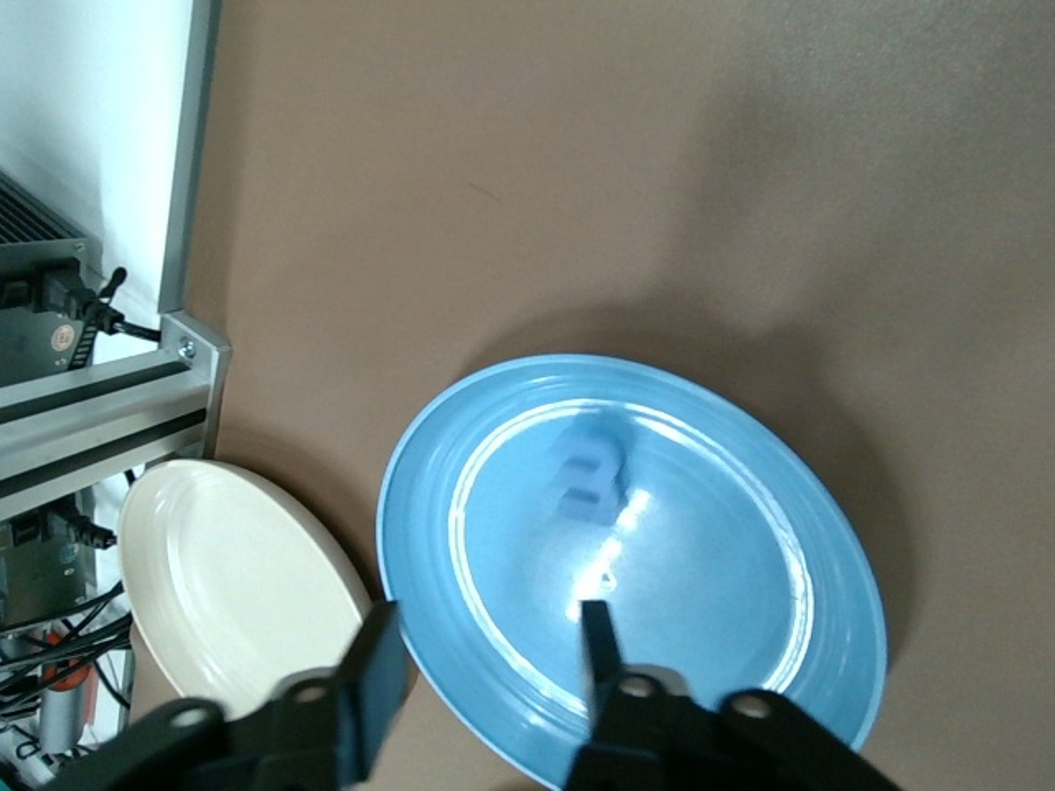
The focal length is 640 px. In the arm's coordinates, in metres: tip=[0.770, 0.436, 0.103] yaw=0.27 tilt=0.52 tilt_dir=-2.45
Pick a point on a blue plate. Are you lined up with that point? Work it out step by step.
Blue plate: at (566, 478)
Going straight down, the gripper lands at: (611, 488)
Error right in the image ≈ -0.019 m
Error up in the image ≈ -0.001 m
Image right, in the arm's axes = (cos(yaw), sin(yaw)) = (cos(0.27), sin(0.27)) = (0.964, 0.267)
Image up, in the arm's axes = (-sin(yaw), cos(yaw)) = (-0.267, 0.964)
Move = error right × image right + error up × image up = -0.019 × (0.964, 0.267) + (-0.001) × (-0.267, 0.964) = (-0.018, -0.006) m
Target = tip + move = (0.770, 0.436) + (-0.018, -0.006) = (0.752, 0.430) m
Distance to move = √((-0.018)² + (-0.006)²) = 0.019 m
Lined up (within 0.02 m)? 0.019 < 0.02, so yes
